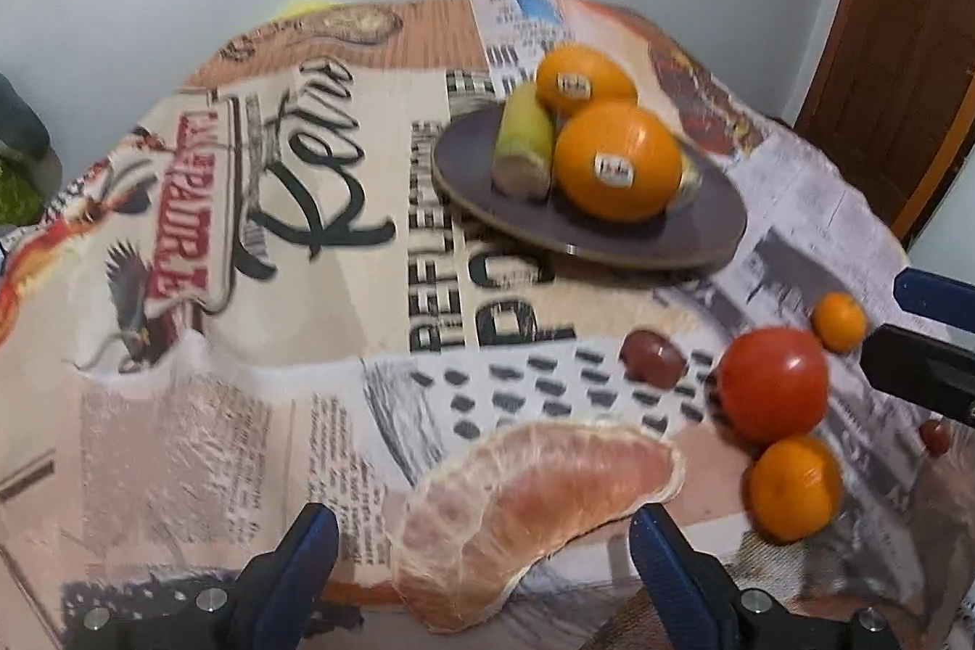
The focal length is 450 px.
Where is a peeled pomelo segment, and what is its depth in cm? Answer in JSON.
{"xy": [535, 511], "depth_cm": 12.9}
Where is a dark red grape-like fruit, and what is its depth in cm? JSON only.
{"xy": [651, 355], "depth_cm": 16.8}
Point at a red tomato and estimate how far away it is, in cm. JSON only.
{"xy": [771, 384], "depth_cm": 13.4}
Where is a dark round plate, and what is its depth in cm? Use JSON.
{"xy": [696, 227], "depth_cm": 22.8}
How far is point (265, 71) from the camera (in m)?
0.314
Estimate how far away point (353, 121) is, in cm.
28.2
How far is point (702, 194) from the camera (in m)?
0.246
